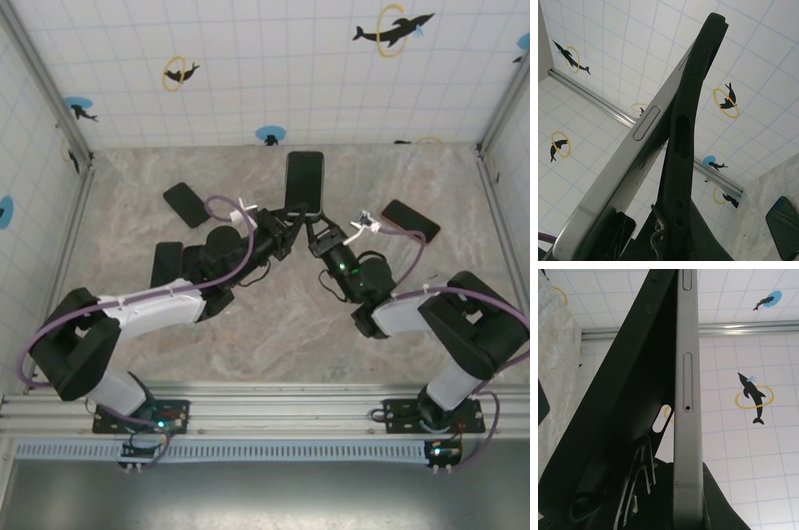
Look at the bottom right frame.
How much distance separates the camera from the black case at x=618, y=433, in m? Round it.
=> Maybe 0.09 m.
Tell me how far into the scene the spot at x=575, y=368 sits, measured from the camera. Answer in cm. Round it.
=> The spot at x=575, y=368 sits about 64 cm away.
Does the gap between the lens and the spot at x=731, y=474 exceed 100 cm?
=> No
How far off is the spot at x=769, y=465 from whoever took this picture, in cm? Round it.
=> Estimated at 64 cm.
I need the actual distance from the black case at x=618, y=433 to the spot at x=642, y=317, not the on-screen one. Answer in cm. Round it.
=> I get 5 cm.
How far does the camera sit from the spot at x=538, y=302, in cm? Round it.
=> I'd say 48 cm.
